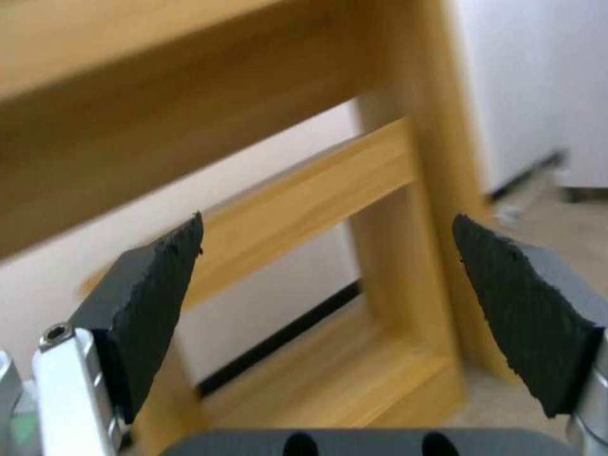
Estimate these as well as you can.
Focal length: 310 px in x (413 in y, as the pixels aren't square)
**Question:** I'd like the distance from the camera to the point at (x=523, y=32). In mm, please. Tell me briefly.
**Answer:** Looks like 1565 millimetres.

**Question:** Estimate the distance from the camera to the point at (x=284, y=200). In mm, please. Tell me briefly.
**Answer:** Around 551 millimetres.

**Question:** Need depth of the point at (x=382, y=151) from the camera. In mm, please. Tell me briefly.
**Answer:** Roughly 602 millimetres from the viewpoint.

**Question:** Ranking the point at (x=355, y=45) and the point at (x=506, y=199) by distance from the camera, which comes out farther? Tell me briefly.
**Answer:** I think the point at (x=506, y=199).

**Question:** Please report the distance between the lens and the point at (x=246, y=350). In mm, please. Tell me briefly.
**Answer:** Approximately 1193 millimetres.

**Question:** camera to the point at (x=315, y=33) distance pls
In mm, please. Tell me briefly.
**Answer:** 781 millimetres, roughly.

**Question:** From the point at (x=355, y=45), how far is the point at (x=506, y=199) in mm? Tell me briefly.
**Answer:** 1134 millimetres or so.

